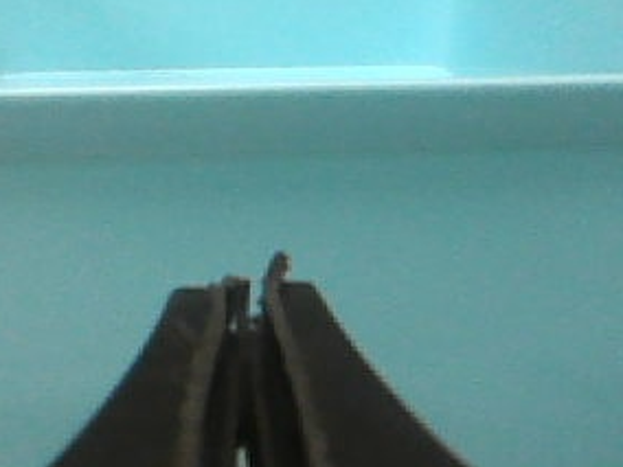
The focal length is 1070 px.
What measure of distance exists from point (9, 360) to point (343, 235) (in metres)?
0.071

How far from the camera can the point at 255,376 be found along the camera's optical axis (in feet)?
0.387

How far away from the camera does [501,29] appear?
0.439m

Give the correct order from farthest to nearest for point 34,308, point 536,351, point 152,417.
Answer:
1. point 536,351
2. point 34,308
3. point 152,417

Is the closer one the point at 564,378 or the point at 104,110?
the point at 104,110

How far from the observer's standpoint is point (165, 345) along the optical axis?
106mm

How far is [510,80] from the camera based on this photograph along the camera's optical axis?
0.197m

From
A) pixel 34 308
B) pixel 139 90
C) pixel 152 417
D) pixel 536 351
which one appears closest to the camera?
pixel 152 417

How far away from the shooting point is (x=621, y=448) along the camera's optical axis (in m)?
0.247

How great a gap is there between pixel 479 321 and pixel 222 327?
0.122 meters

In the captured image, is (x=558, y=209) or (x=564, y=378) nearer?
(x=558, y=209)

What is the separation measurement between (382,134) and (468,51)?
29.5 cm

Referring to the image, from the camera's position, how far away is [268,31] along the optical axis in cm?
49.9

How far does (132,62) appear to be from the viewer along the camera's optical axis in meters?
0.496

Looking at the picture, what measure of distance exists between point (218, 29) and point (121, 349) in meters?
0.302

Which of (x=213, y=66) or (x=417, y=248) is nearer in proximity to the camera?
(x=417, y=248)

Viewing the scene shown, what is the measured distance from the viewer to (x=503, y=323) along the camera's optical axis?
0.738 ft

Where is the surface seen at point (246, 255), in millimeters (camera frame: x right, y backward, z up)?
(-12, -209, -4)

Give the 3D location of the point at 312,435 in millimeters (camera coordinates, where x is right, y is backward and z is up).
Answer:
(0, -87, -16)

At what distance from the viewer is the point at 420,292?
0.218 m

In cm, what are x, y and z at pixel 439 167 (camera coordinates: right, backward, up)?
(2.4, -20.3, 1.2)

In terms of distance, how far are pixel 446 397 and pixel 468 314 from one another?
2.1 cm

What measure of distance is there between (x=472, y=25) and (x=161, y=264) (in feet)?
0.985
